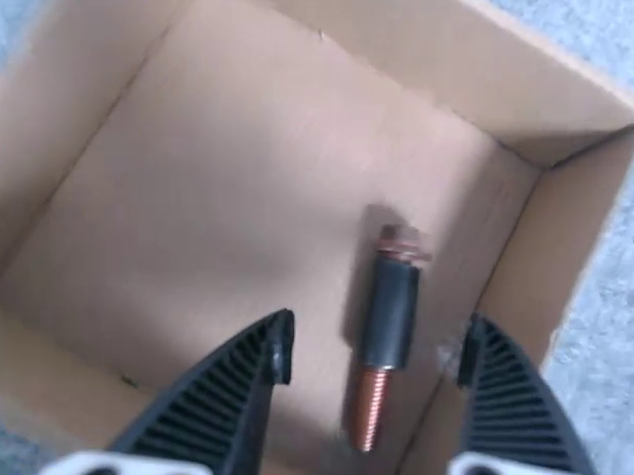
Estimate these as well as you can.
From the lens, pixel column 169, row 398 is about 8.9 cm away.
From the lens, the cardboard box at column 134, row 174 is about 16.4 cm away.
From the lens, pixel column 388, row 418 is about 16.3 cm away.
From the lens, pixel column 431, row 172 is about 17.5 cm away.
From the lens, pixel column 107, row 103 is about 16.3 cm away.
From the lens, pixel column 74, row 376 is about 14.1 cm away.
